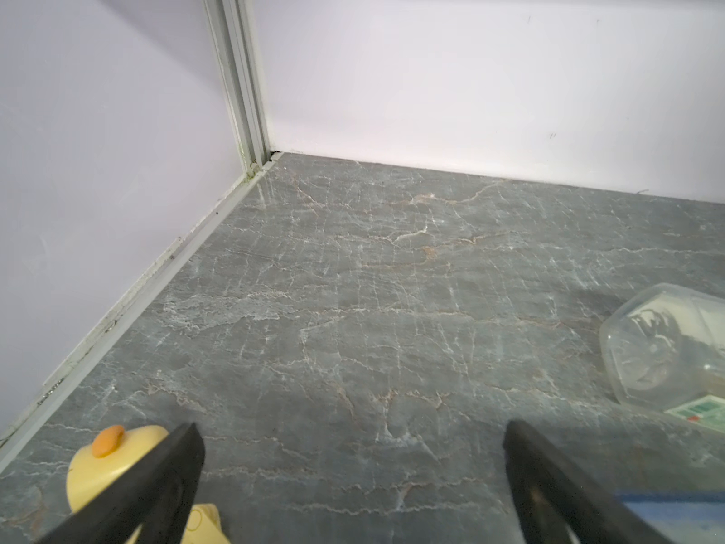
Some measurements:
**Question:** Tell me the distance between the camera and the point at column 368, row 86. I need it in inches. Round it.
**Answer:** 15

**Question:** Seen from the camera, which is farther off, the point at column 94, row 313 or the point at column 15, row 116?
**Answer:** point at column 94, row 313

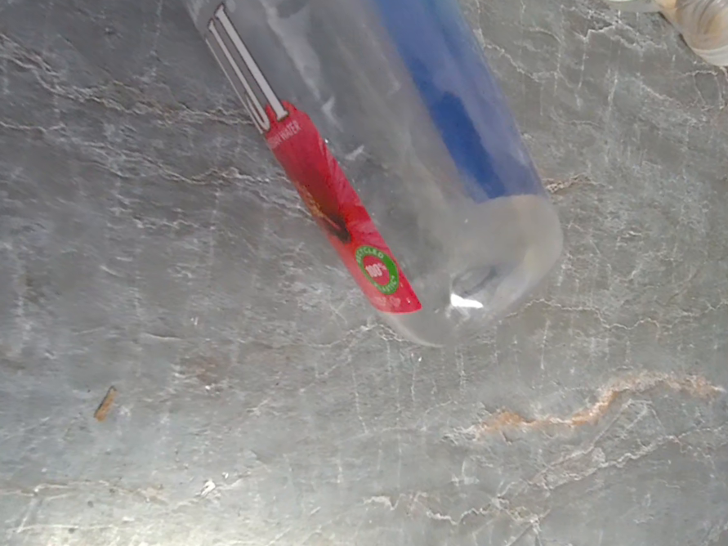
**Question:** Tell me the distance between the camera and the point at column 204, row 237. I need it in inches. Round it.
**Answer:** 8

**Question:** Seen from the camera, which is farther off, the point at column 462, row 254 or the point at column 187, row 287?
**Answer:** point at column 187, row 287

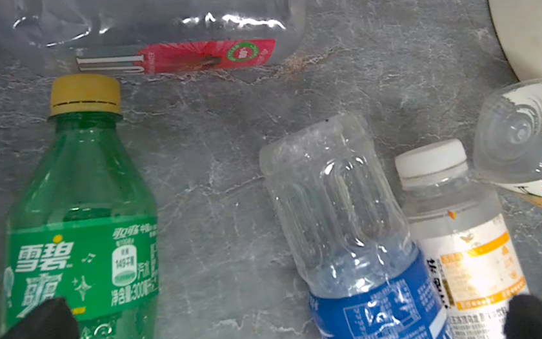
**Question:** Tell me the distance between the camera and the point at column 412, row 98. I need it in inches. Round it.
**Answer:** 12

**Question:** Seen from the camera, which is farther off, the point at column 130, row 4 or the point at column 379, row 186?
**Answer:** point at column 379, row 186

